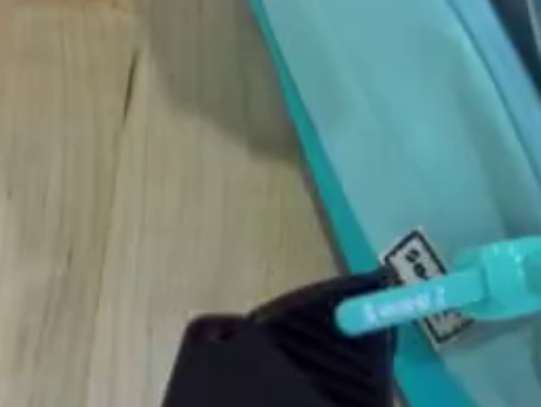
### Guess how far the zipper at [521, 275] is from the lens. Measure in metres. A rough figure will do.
0.18 metres

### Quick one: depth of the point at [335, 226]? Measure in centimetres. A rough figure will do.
27 centimetres

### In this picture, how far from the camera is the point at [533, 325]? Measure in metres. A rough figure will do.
0.20 metres

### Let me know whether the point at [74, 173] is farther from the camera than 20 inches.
no

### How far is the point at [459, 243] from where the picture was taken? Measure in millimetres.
203 millimetres

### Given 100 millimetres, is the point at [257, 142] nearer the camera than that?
no

